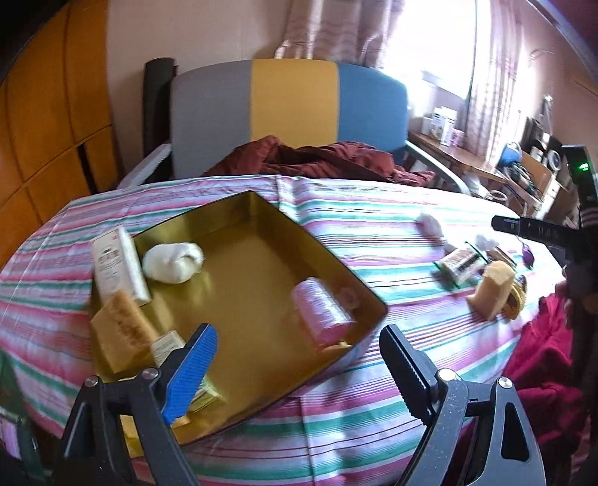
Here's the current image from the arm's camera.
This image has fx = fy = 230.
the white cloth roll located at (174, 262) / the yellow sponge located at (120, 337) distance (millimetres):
115
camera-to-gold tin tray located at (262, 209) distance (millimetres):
346
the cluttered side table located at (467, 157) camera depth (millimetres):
956
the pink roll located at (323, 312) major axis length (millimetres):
73
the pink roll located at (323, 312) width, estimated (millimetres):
39
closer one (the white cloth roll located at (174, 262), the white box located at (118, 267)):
white box
